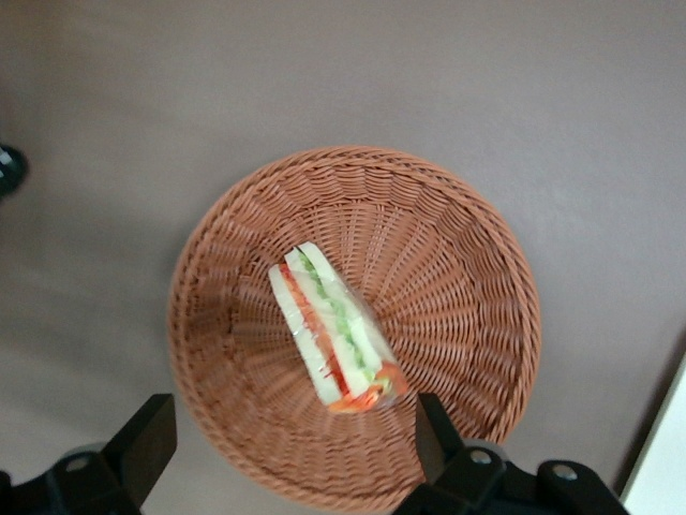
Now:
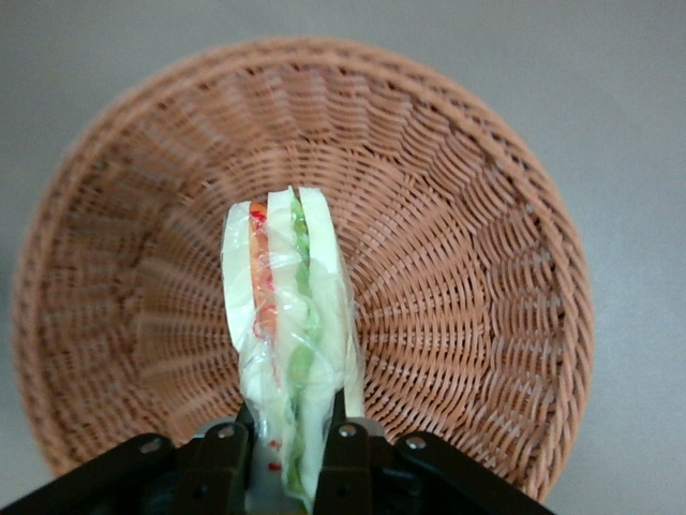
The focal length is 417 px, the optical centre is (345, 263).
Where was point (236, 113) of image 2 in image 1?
[258, 214]
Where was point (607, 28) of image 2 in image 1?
[464, 61]
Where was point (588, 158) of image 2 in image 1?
[487, 146]
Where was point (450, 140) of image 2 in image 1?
[395, 179]
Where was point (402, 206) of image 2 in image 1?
[382, 226]
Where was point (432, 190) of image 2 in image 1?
[397, 208]
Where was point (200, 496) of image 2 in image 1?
on the gripper
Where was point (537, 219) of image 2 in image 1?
[465, 207]
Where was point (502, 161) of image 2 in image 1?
[430, 183]
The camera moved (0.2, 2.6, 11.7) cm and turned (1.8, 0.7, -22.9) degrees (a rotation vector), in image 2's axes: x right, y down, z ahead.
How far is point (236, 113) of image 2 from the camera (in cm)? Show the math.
In image 1: (258, 214)
Lens distortion: small
Corrected for the turn = (258, 214) rotated by (-1.8, -0.7, 22.9) degrees = (277, 196)
Disparity in y = 196 - 113 = 83 px
Pixels from centre = 196 - 263 = -67 px
Depth = (focal length × move down - pixels from centre × move ahead) / disparity = (417 × 2.6 - (-67) × 11.7) / 83 = (1084.2 - (-783.9)) / 83 = 1868.1 / 83 = 22.5 cm
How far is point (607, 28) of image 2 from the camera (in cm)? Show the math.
In image 1: (464, 61)
Lens distortion: small
Corrected for the turn = (464, 61) rotated by (-1.8, -0.7, 22.9) degrees = (523, 137)
Disparity in y = 137 - 28 = 109 px
Pixels from centre = 137 - 263 = -126 px
Depth = (focal length × move down - pixels from centre × move ahead) / disparity = (417 × 2.6 - (-126) × 11.7) / 109 = (1084.2 - (-1474.2)) / 109 = 2558.4 / 109 = 23.5 cm
